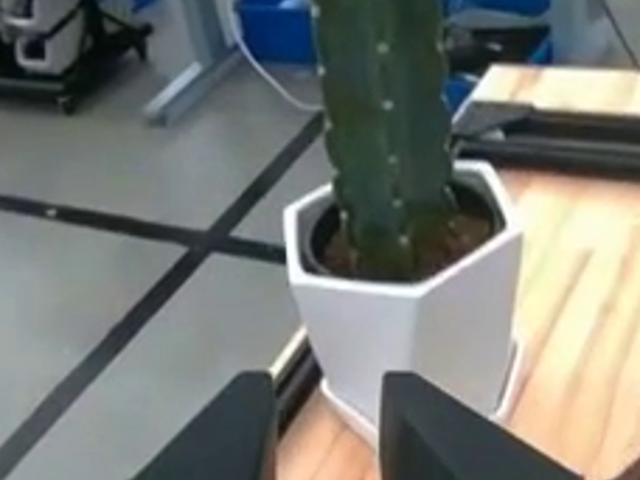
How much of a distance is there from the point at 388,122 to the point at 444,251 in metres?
0.097

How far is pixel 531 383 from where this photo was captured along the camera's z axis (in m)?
0.598

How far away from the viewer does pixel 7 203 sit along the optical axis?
2683 millimetres

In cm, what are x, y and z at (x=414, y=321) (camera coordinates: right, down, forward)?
(4.8, 4.3, 48.5)

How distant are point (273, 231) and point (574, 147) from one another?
1.576 meters

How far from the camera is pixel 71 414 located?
6.230 feet

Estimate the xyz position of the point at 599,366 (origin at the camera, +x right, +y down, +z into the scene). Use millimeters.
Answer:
(178, 82, 600)

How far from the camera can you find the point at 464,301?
49.6 cm

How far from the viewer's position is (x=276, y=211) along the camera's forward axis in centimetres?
239.5

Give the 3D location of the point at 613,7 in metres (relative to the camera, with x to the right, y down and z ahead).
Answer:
(0.916, -0.733, 2.956)

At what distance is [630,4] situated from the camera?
9.689ft

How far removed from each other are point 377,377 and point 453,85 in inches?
78.19

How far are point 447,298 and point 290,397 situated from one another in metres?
0.165

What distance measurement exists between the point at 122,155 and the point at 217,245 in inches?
26.15

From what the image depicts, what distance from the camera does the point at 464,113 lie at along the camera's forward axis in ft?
2.826

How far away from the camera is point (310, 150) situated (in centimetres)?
260.9

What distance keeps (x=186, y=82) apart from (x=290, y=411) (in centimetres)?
249.9

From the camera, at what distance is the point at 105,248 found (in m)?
2.388
